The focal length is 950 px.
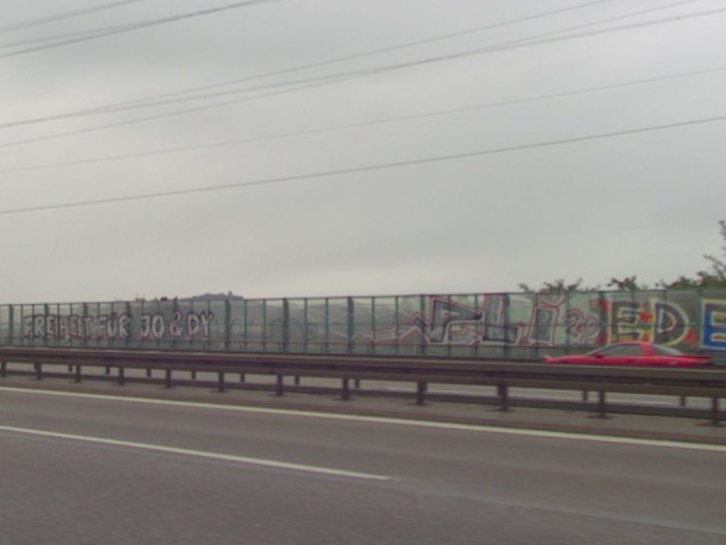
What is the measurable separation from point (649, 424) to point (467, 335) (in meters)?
24.2

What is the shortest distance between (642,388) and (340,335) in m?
28.0

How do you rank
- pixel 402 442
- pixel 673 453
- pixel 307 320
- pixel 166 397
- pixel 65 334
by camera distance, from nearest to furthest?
1. pixel 673 453
2. pixel 402 442
3. pixel 166 397
4. pixel 307 320
5. pixel 65 334

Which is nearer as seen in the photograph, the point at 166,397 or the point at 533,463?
the point at 533,463

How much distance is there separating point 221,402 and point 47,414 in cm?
288

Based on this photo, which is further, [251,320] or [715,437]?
[251,320]

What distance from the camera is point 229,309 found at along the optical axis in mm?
43403

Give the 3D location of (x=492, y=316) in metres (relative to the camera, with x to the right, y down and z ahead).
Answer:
(4.56, 1.61, 35.80)

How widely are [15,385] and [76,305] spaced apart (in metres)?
32.2

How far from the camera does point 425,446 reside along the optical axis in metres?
10.5

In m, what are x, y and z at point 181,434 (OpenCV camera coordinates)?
(-2.18, 1.89, 11.22)

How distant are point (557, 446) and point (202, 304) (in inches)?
1380

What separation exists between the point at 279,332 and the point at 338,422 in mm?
29055

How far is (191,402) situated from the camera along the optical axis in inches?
612

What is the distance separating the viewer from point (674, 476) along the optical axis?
28.5 feet

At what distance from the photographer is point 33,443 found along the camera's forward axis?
10.3 meters

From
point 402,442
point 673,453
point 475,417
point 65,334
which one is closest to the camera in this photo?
point 673,453

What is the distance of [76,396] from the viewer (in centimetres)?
1662

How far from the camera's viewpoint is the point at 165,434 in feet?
36.8

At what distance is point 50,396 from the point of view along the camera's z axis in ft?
54.4

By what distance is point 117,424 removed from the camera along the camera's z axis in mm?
12238

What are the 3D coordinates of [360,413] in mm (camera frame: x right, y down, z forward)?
(-73, 1938, 13549)

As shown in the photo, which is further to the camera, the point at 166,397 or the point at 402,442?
the point at 166,397
